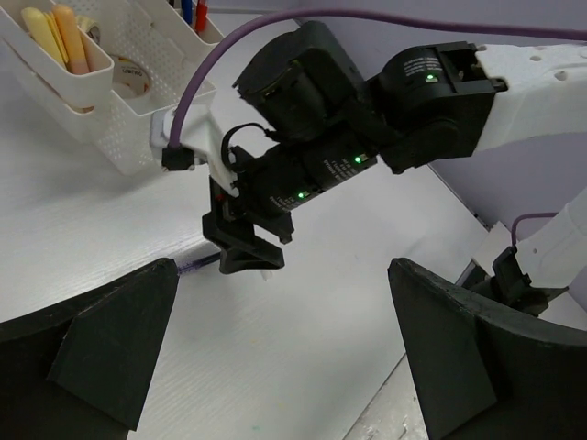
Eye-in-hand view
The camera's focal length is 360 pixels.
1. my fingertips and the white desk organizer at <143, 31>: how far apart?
17.3 inches
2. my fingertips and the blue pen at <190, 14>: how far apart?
16.3 inches
